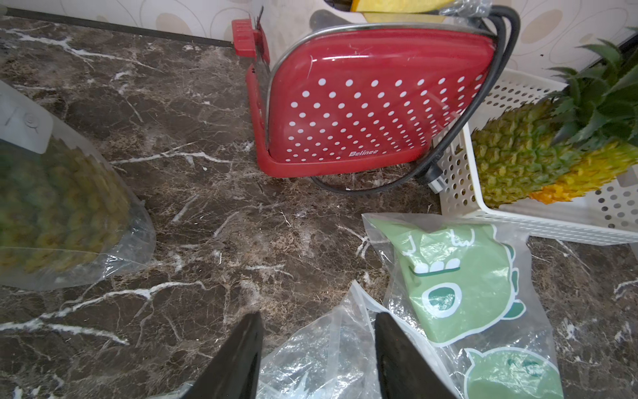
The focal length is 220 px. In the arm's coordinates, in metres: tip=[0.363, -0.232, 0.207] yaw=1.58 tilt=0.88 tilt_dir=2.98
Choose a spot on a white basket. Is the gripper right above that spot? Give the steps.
White basket: at (546, 220)
Where the gripper would land: (283, 307)
Error right in the picture: about 0.326 m
Error up in the picture: about 0.096 m
Picture right, in the arm's axes = (cos(yaw), sin(yaw)) = (cos(1.58), sin(1.58)) = (-0.009, 1.000)
Picture up, in the arm's axes = (-sin(yaw), cos(yaw)) = (-1.000, -0.009)
Move = error right * picture right + error up * picture up = 0.326 * (-0.009, 1.000) + 0.096 * (-1.000, -0.009) = (-0.099, 0.325) m
New position = tip + move = (0.363, -0.232) + (-0.099, 0.325) = (0.264, 0.093) m
Distance to move = sqrt((-0.099)^2 + 0.325^2) = 0.340 m
Lined up (within 0.02 m)? 0.340 >= 0.02, so no
